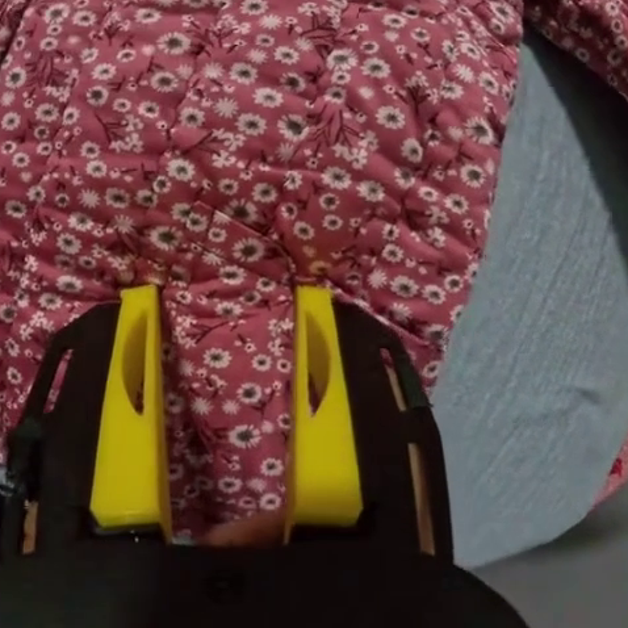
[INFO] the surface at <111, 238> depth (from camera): 138 millimetres
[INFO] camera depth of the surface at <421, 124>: 138 millimetres
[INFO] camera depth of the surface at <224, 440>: 155 millimetres
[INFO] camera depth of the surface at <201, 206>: 143 millimetres
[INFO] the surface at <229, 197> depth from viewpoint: 143 millimetres
